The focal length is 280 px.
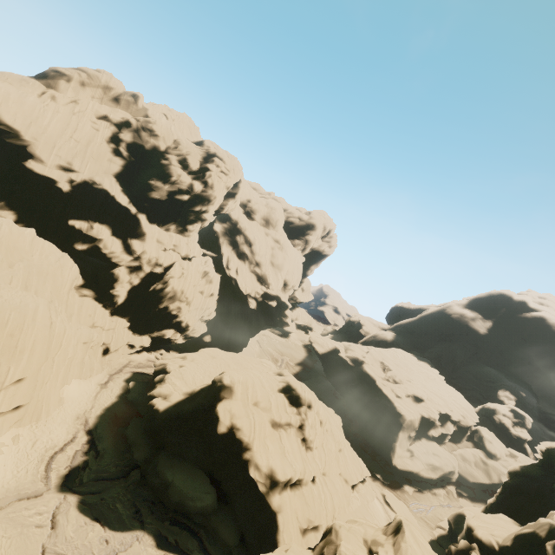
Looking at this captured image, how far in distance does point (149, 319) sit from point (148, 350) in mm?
5708

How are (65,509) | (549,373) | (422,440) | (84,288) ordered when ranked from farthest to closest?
(549,373)
(422,440)
(84,288)
(65,509)

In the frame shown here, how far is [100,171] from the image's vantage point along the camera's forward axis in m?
43.0

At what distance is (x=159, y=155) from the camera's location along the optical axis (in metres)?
48.6

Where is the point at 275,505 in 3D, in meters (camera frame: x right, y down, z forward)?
(-0.18, 19.06, 23.23)

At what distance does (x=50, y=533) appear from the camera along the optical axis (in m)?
18.8

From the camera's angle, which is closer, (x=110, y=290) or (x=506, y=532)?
(x=506, y=532)

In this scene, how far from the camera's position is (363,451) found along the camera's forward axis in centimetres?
4888

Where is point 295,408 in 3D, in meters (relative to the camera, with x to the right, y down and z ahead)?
(1.88, 13.79, 29.31)

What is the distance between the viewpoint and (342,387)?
208 feet

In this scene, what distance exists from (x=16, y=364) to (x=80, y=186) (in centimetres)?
2804

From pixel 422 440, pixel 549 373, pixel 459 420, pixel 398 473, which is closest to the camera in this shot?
pixel 398 473

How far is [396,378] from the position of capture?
57.4 m

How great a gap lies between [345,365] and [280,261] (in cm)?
2973

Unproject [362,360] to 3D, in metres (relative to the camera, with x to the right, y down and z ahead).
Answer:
(18.81, 18.23, 61.09)

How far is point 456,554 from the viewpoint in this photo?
22.0 m

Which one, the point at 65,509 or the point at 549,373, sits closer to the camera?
the point at 65,509

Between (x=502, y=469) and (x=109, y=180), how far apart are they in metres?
79.6

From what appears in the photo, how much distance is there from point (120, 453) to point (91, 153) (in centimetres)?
4128

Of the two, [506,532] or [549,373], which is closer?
[506,532]

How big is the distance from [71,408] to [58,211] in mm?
26947

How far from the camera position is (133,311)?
43.5 m

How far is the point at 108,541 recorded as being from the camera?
64.8ft
